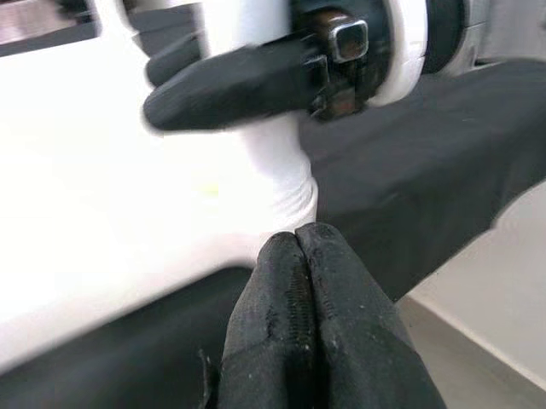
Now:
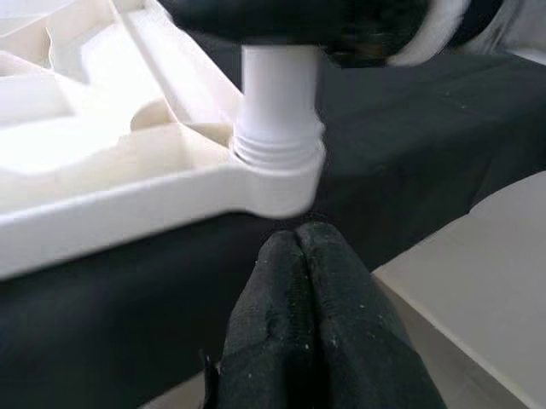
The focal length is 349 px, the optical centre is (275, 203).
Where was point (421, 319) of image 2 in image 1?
[455, 339]
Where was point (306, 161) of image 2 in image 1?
moved
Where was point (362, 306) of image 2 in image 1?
on the gripper
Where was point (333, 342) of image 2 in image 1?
on the gripper
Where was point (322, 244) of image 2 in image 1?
on the gripper
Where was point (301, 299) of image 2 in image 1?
on the gripper
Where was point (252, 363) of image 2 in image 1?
on the gripper
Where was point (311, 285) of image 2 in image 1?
on the gripper
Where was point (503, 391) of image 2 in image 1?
out of view
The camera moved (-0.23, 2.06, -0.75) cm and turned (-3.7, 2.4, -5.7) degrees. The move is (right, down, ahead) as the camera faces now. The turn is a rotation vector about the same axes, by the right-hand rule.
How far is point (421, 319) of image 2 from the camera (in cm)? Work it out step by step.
Same point in image 1: (455, 339)
Lens distortion: small
Corrected for the turn = (455, 339) rotated by (3.7, -2.4, 5.7) degrees = (420, 327)
Shift in y = 327 - 319 = 8 px, too small to triangulate
Estimated depth: about 90.5 cm
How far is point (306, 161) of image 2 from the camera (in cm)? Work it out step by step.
Same point in image 1: it moved, so can't triangulate
Estimated depth: about 18.5 cm
